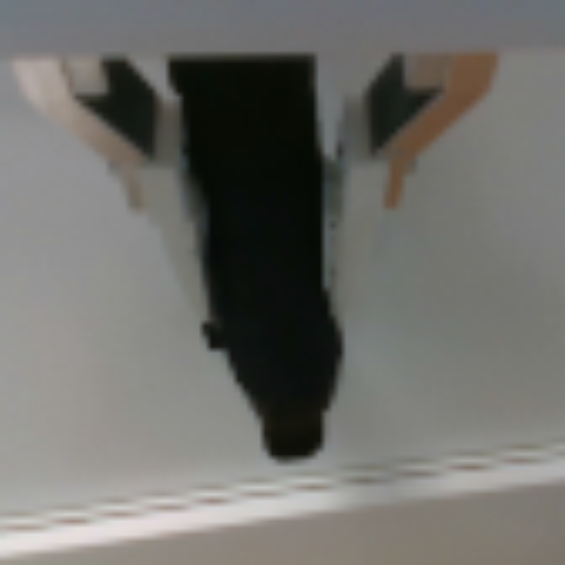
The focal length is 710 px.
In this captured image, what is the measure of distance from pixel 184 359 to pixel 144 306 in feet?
0.095

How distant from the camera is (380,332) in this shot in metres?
0.283

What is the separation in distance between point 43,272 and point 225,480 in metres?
0.126

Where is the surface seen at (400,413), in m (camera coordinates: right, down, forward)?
(0.048, 0.057, 0.308)

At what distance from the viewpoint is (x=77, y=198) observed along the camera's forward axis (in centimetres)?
23.4

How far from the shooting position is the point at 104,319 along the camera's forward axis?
26.1 centimetres

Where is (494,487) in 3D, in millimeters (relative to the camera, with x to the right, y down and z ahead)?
(91, 91, 316)

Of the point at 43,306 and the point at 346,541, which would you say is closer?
the point at 43,306

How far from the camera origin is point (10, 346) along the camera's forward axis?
0.263m

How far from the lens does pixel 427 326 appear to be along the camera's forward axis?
287mm

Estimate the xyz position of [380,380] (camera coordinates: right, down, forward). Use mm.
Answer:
(38, 40, 295)

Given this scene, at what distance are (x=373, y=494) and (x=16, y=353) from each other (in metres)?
0.161

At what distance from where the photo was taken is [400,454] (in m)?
0.317

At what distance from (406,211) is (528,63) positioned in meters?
0.063

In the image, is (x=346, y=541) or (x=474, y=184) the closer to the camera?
(x=474, y=184)

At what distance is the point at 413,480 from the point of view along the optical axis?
314mm

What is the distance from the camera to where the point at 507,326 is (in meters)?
0.291

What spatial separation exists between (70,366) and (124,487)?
0.070 m

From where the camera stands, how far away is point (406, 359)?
11.55 inches

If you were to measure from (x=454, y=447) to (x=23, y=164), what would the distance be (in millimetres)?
215
